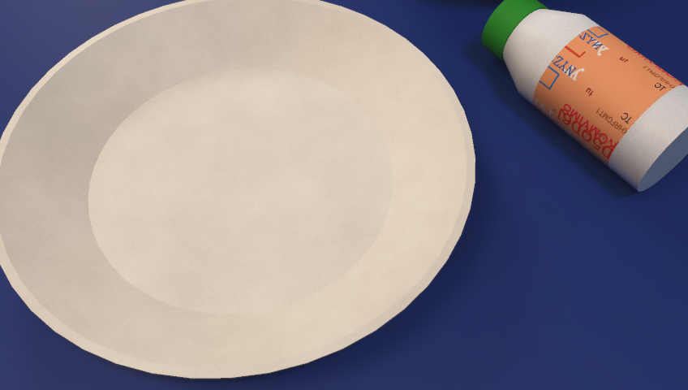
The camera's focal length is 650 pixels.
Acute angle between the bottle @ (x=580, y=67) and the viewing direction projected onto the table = 37 degrees
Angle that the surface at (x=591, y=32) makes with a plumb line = 85 degrees
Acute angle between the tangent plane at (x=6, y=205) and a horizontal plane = 38 degrees
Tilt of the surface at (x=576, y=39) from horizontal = 15 degrees
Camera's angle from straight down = 35 degrees
